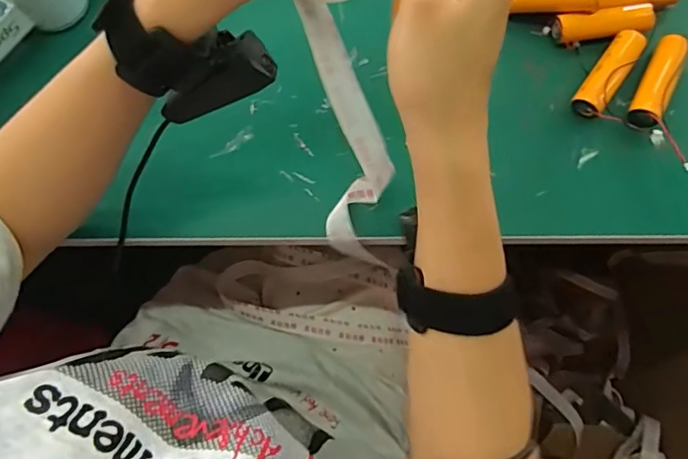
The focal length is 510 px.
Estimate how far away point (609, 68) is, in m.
0.369
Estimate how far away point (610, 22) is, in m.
0.382
